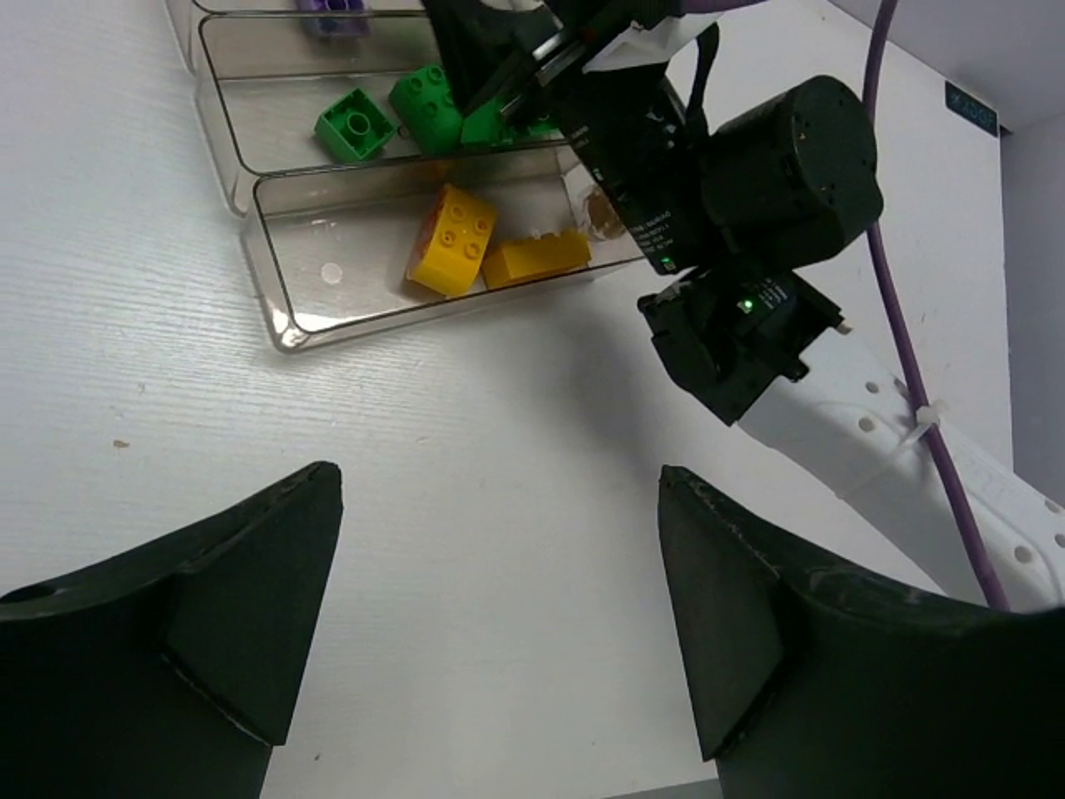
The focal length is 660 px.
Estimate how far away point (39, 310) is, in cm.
31.2
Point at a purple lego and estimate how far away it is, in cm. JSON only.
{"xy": [330, 29], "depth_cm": 34.4}
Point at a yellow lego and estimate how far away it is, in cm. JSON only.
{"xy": [456, 232], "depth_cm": 37.5}
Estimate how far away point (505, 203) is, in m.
0.439
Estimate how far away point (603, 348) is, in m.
0.467
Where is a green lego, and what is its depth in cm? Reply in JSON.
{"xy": [353, 129], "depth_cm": 38.0}
